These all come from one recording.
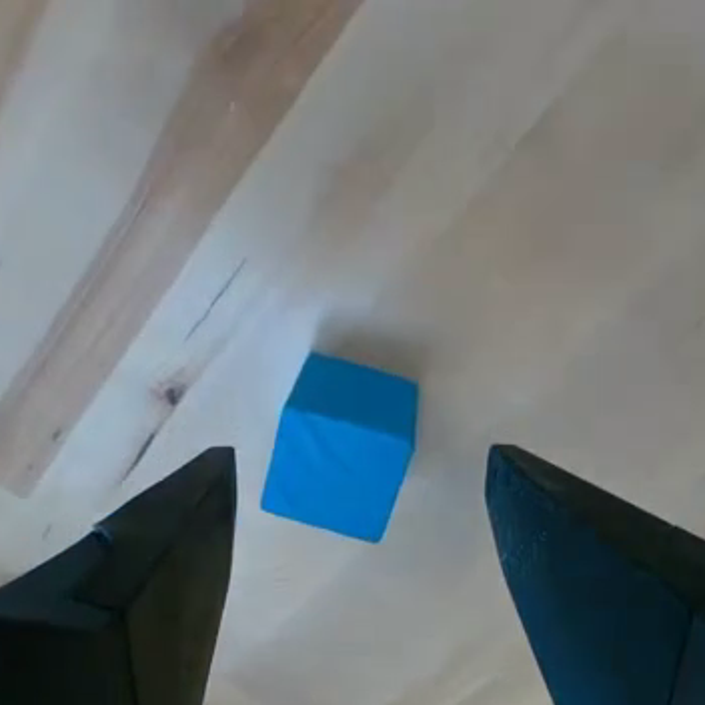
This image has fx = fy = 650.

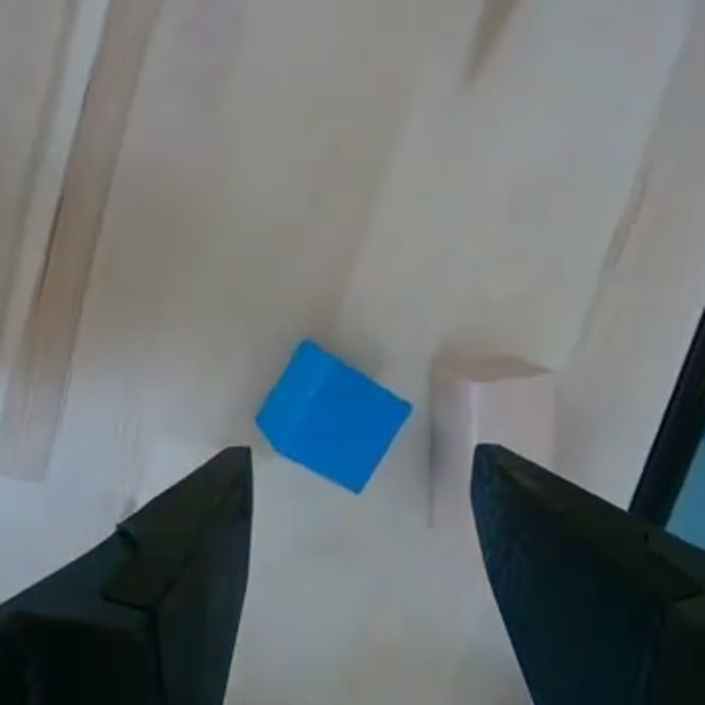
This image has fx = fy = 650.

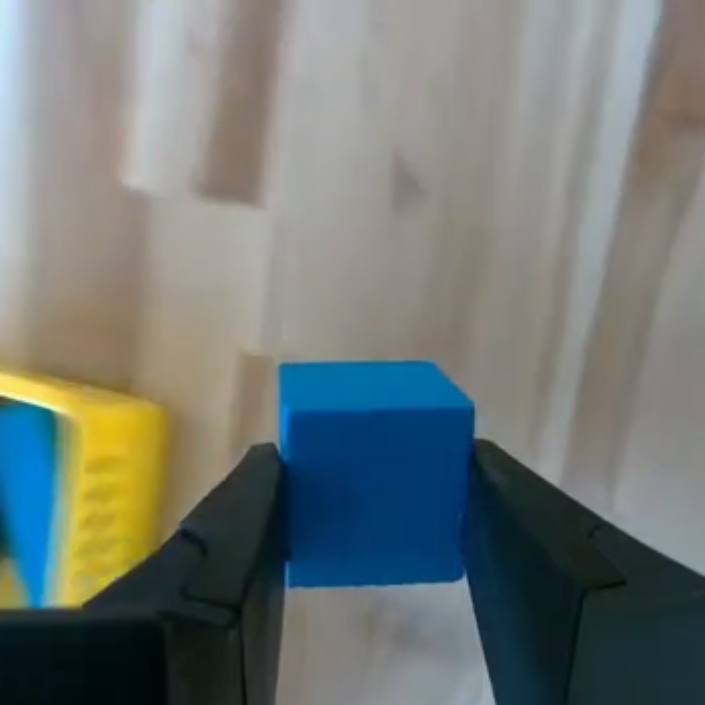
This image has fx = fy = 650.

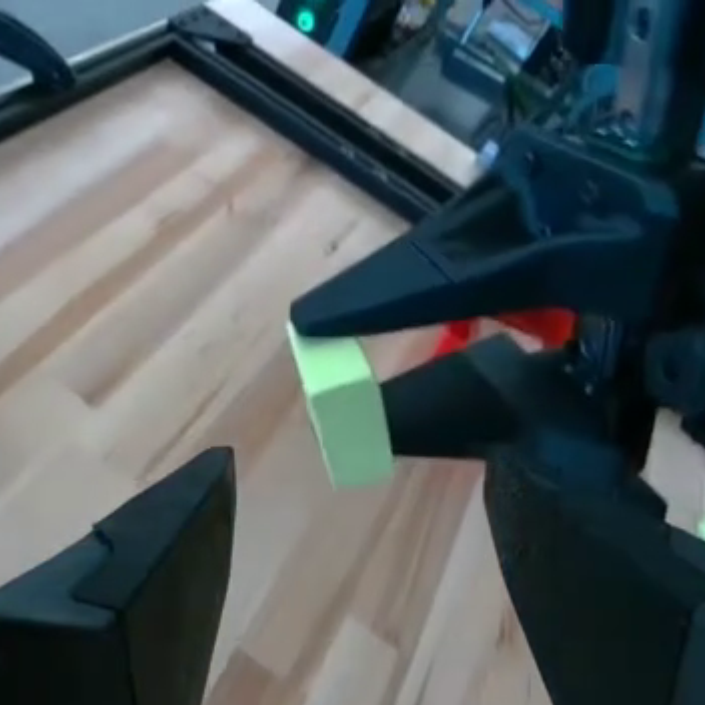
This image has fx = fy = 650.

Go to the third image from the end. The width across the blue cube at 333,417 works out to 0.039 metres.
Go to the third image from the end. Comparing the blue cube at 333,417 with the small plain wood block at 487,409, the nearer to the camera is the blue cube.
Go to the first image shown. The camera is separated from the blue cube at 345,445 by 0.141 metres.
